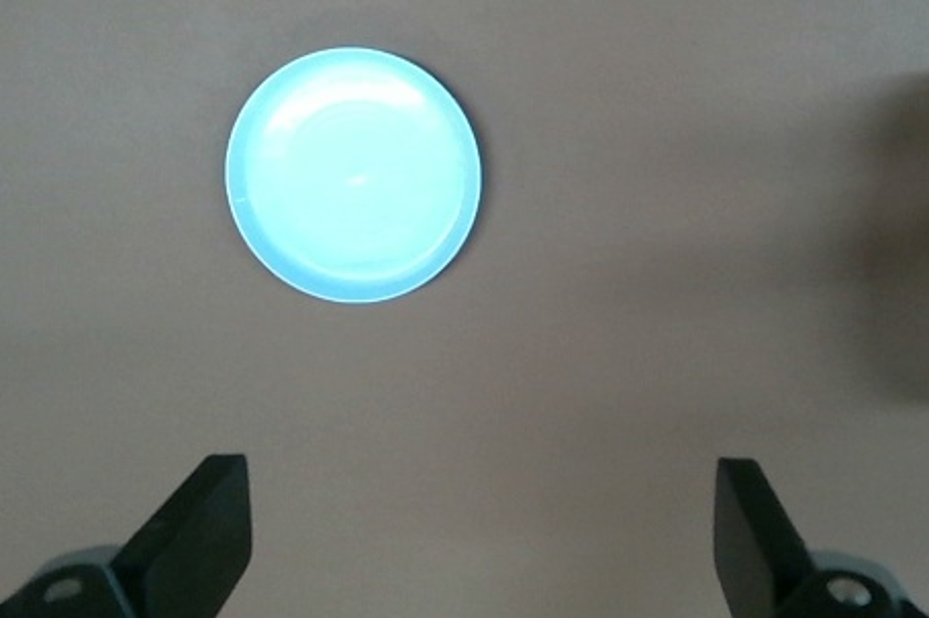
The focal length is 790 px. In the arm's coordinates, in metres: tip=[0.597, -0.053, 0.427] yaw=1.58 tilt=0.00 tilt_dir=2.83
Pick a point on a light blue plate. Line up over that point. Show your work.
Light blue plate: pixel (354, 153)
Going straight down, the gripper lands at: (518, 238)
Offset right in the picture ≈ -0.119 m
Offset up in the picture ≈ 0.066 m
Picture right, in the arm's axes = (cos(yaw), sin(yaw)) = (cos(1.58), sin(1.58)) = (-0.009, 1.000)
Picture up, in the arm's axes = (-sin(yaw), cos(yaw)) = (-1.000, -0.009)
Move = offset right * picture right + offset up * picture up = -0.119 * (-0.009, 1.000) + 0.066 * (-1.000, -0.009) = (-0.065, -0.120) m
Goal = tip + move = (0.597, -0.053) + (-0.065, -0.120) = (0.532, -0.173) m
Distance to move = sqrt((-0.065)^2 + (-0.120)^2) = 0.136 m
Already lined up (within 0.02 m)? 0.136 >= 0.02, so no
